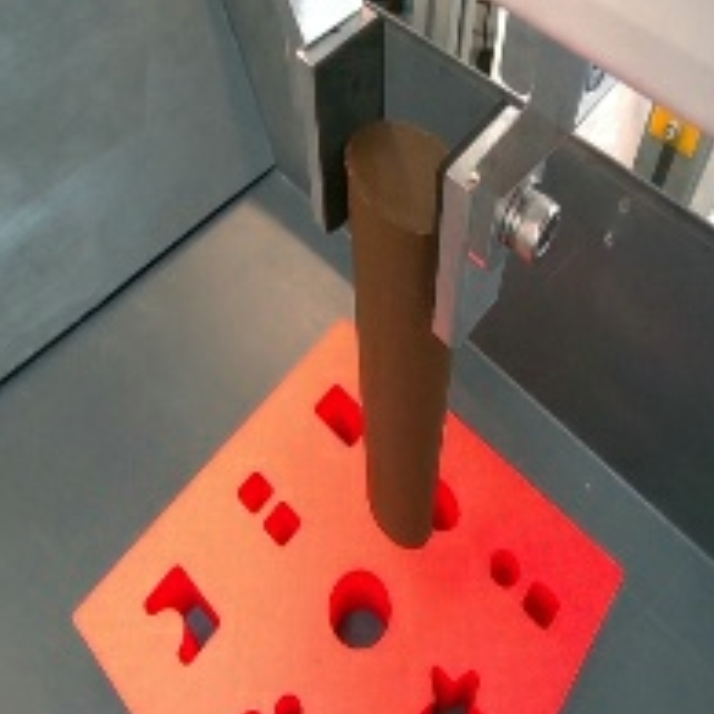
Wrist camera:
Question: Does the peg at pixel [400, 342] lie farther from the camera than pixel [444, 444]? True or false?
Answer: false

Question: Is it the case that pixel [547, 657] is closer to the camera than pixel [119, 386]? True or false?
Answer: true

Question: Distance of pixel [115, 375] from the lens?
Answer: I'd estimate 46.5 cm.

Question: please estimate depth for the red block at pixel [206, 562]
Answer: I'd estimate 33.9 cm.

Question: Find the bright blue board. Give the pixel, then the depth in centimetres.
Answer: I can't see the bright blue board here.

